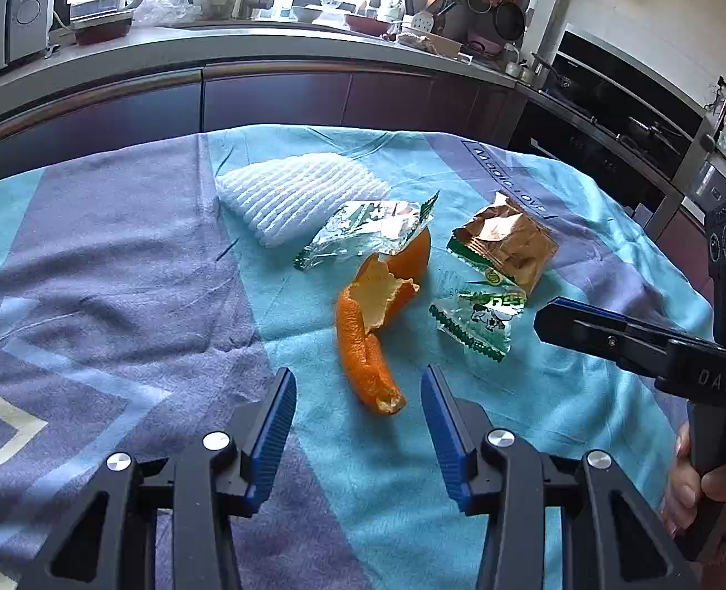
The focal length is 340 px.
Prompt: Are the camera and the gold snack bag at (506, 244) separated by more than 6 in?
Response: yes

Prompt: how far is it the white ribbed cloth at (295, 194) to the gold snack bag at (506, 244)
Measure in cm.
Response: Around 15.4 cm.

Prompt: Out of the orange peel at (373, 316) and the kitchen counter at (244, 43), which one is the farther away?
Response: Looks like the kitchen counter.

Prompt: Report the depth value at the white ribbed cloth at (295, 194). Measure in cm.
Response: It's roughly 21.3 cm from the lens.

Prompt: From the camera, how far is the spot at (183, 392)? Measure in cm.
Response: 12.7 cm.

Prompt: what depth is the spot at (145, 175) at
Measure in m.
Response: The camera is 0.219 m from the spot at (145, 175).

